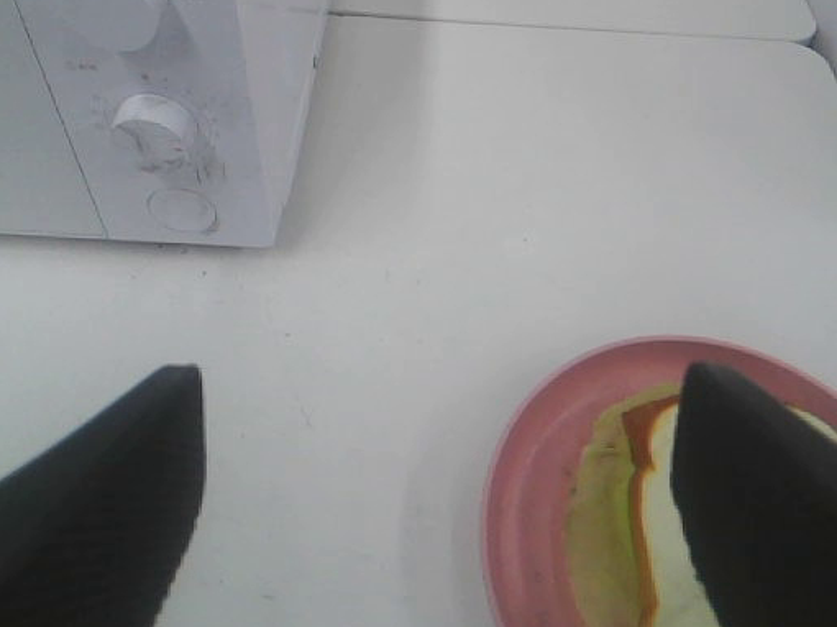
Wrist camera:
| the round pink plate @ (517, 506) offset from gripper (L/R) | 1.5 inches to the right |
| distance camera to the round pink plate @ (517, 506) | 15.1 inches |
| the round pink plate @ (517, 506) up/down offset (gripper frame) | 7.6 inches down |
